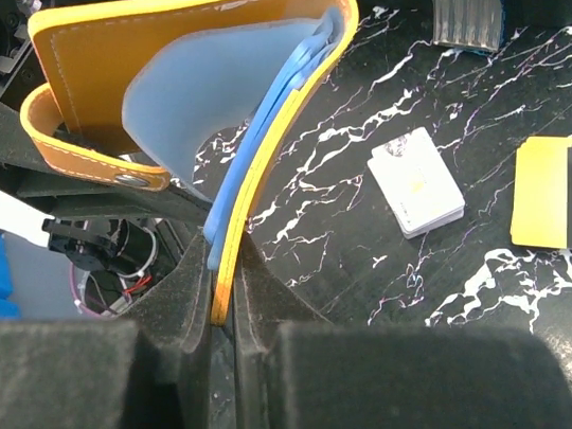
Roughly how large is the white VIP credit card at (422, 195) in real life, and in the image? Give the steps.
Actual span ≈ 9.5 cm
Endpoints: (393, 140), (439, 226)
Span in the image = sqrt((439 - 393)^2 + (226 - 140)^2) = 98 px
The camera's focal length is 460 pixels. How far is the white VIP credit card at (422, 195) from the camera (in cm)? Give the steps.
Depth = focal length * actual span / span in the image = 460 * 9.5 / 98 = 44.6 cm
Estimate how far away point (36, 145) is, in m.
0.139
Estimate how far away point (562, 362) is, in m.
0.324
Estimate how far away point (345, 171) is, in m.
0.487
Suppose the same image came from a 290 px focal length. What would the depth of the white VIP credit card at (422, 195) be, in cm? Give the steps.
Depth = focal length * actual span / span in the image = 290 * 9.5 / 98 = 28.1 cm
